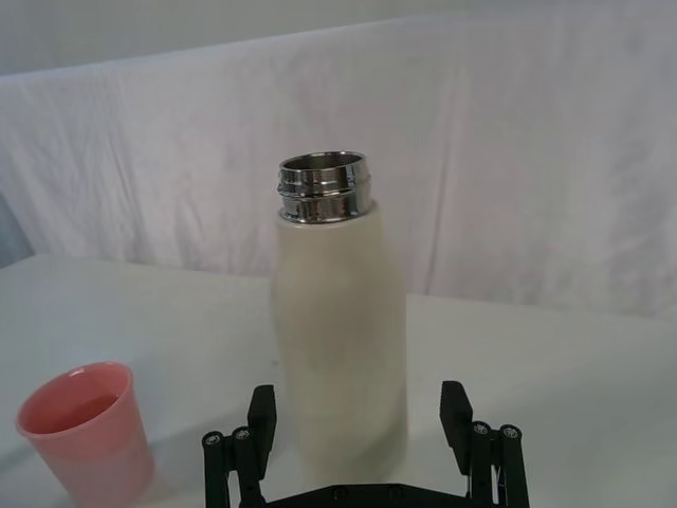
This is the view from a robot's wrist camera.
The point at (58, 448) is at a depth of 250 mm.
As the crow flies, the point at (361, 414) to the point at (485, 416) is 180 mm.
Comparing the point at (361, 414) and the point at (266, 204), the more distant object is the point at (266, 204).
Taking the point at (312, 362) as the reference, the point at (485, 416) is farther away by 147 mm.
From the lens, the point at (654, 452) is about 294 mm away.
The distance separating the point at (654, 452) and the point at (312, 362) is roughly 274 mm.
In the real scene, the point at (58, 448) and the point at (107, 138) are separated by 590 mm, point to point.
In camera coordinates, the point at (107, 138) has a depth of 697 mm.
